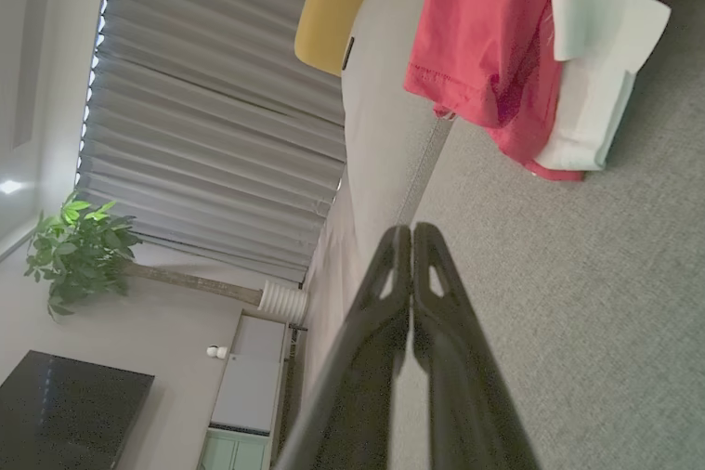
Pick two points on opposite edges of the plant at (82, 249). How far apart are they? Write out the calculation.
Physical span ≈ 71.5 cm
Edge pixels: (27, 270), (130, 232)
Span in pixels = √((130 - 27)² + (270 - 232)²) = 110 px
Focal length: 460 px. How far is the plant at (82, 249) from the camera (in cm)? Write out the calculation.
Distance = focal length · physical span / span in pixels = 460 · 71.5 / 110 = 299.0 cm
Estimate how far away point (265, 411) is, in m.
2.537
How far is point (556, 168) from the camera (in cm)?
20.8
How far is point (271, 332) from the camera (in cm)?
312.3
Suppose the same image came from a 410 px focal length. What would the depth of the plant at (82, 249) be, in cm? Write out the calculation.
Distance = focal length · physical span / span in pixels = 410 · 71.5 / 110 = 266.5 cm
